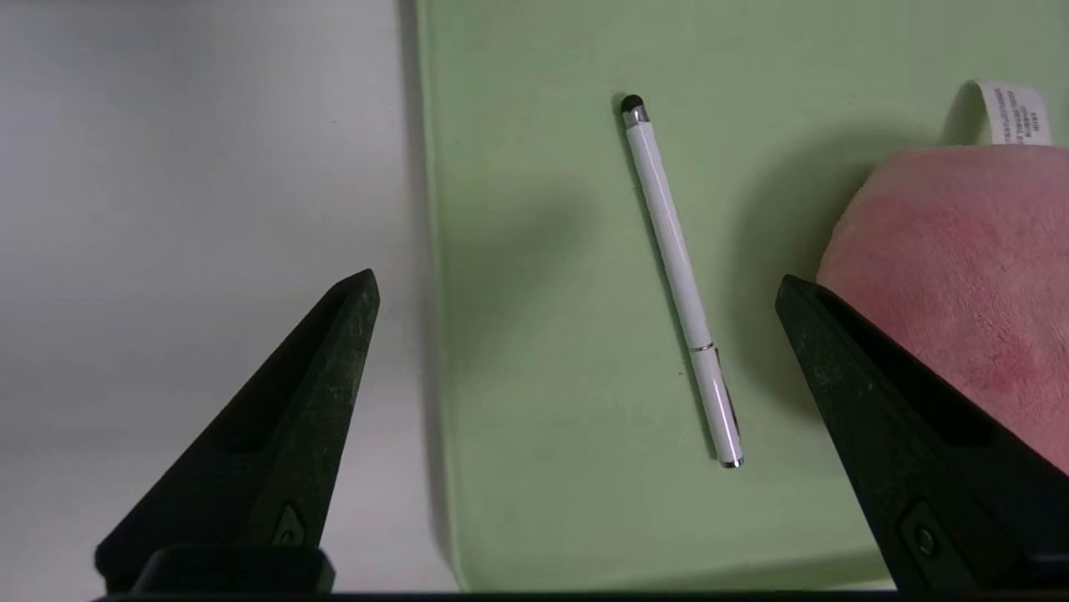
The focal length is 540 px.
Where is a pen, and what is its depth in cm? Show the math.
Pixel: (680, 280)
Opposite edges: (629, 95), (735, 467)
Size in pixels = sqrt((735 - 629)^2 + (467 - 95)^2) = 387 px
Real size ≈ 14.4 cm
Distance from the camera = focal length * real size / size in pixels = 540 * 14.4 / 387 = 20.1 cm
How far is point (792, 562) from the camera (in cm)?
21.5
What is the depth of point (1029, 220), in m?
0.144
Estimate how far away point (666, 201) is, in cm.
19.5
